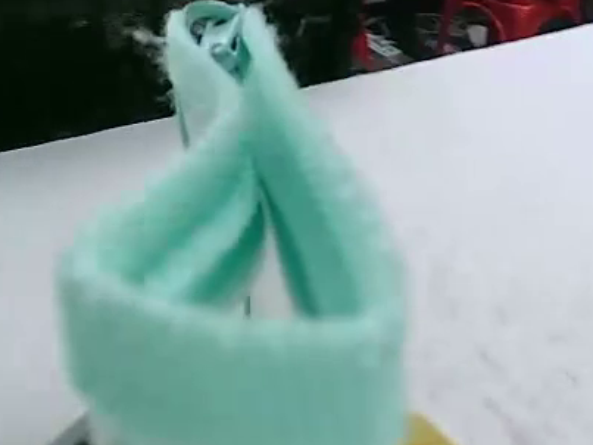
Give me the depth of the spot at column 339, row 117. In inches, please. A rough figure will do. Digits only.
20
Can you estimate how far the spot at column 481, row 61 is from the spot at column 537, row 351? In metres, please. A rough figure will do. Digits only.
0.32
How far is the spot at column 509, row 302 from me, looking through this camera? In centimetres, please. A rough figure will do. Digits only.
35
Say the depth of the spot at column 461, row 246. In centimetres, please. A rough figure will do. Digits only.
38
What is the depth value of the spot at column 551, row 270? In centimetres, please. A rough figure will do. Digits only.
36
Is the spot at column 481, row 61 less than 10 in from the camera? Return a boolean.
False
